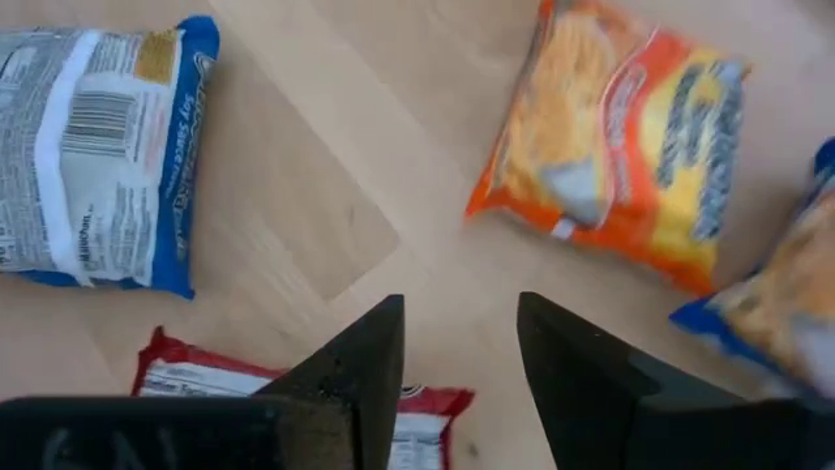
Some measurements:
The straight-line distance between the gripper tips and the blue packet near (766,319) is 12 centimeters.
